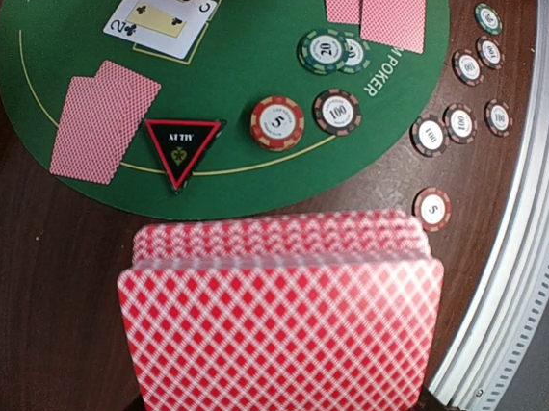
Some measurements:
Give the depth of the deck at 278,312 relative to the camera. In centimeters, please. 5.6
the depth at the red-edged triangle marker at 183,149 in centimeters? 23.8
How far is pixel 112,161 away from the deck at 278,312 in centimeters? 23.7
When you look at this photo, can you tell me which of the two, pixel 344,197 or pixel 279,225, is positioned farther away from the camera that took it? pixel 344,197
From where this photo was taken, how far away is pixel 124,68 in centimeters? 24.1
What is the distance between the camera and pixel 75,62 in centimeters? 23.7
Camera distance of pixel 36,349 in centimeters? 24.2
Is pixel 19,186 out past 15 centimetres from the camera? yes
